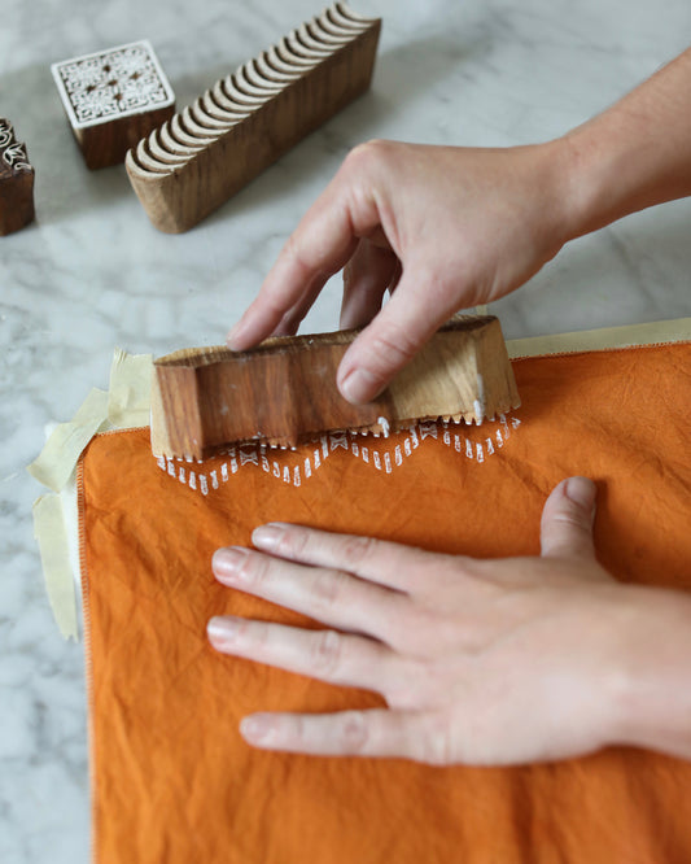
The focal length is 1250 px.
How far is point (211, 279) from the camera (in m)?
0.62
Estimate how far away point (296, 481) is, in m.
0.53
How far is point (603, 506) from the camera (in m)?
0.52
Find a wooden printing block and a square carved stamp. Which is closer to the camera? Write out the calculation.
Wooden printing block: at (313, 396), depth ≈ 51.9 cm
Square carved stamp: at (113, 99), depth ≈ 62.7 cm
Comparison: 51.9 < 62.7
Closer to the camera: wooden printing block
